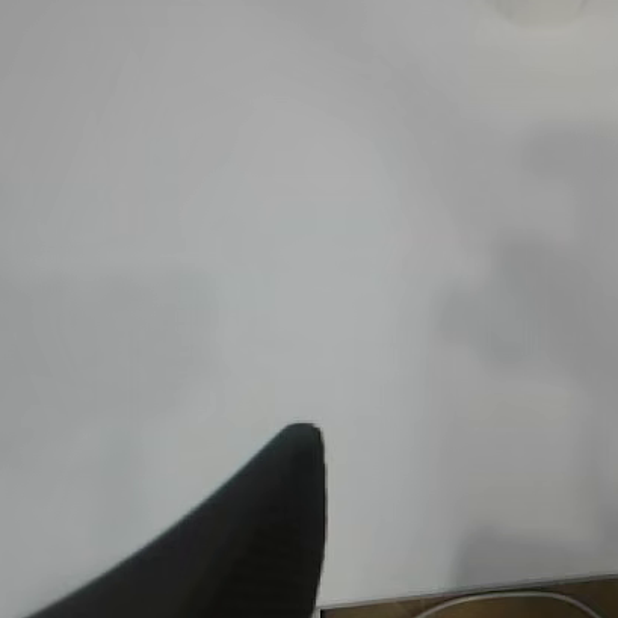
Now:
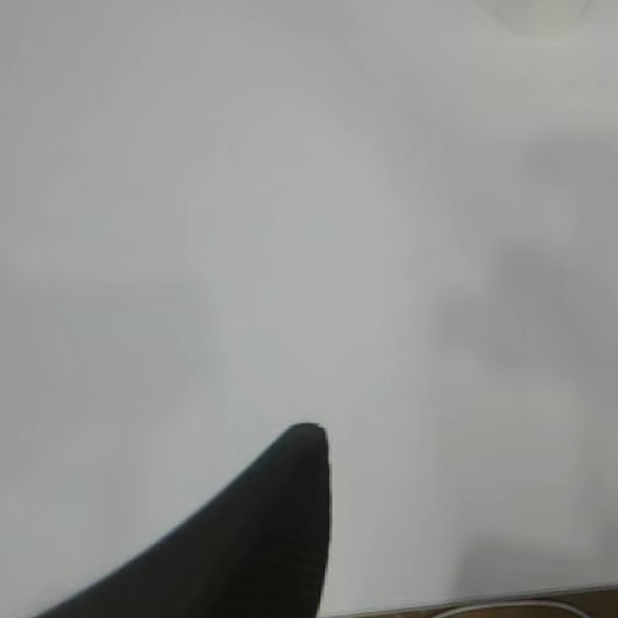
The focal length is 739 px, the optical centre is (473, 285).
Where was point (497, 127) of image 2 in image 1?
[498, 120]
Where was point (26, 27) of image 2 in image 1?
[26, 19]
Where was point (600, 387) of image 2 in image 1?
[600, 379]
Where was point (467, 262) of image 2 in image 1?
[467, 254]
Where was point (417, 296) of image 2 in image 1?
[417, 289]
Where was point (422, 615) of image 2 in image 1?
[422, 605]
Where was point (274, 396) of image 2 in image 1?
[274, 387]
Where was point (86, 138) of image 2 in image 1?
[87, 130]
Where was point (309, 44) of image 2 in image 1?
[309, 36]
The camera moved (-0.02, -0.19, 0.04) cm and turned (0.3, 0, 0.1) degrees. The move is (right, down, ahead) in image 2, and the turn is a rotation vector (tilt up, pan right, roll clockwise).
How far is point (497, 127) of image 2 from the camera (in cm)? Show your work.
Same point in image 1: (498, 120)
Lens distortion: small
With the camera's turn undone = (498, 120) rotated by (-0.3, 0, -0.1) degrees = (498, 124)
Disparity in y = 124 - 127 = -3 px, too small to triangulate
Estimated depth: about 39.1 cm
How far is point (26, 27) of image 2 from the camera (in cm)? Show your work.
Same point in image 1: (26, 19)
Lens distortion: small
With the camera's turn undone = (26, 19) rotated by (-0.3, 0, -0.1) degrees = (26, 24)
Disparity in y = 24 - 27 = -3 px, too small to triangulate
Estimated depth: about 40.7 cm
